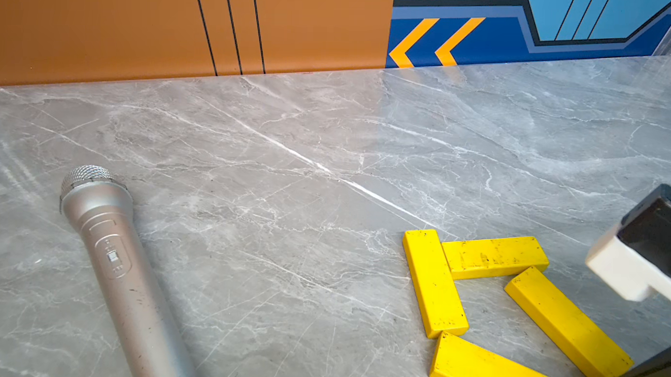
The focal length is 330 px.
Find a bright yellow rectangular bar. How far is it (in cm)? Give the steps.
Location: (434, 284)
Edge pixels: (422, 230), (447, 330)
Size in the image = √((447 − 422)² + (330 − 230)²) = 103 px
Actual size ≈ 8.7 cm
Depth = focal length × actual size ÷ size in the image = 330 × 8.7 ÷ 103 = 27.9 cm
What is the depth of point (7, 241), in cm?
27.9
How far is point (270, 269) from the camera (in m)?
0.280
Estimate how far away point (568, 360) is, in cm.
24.8
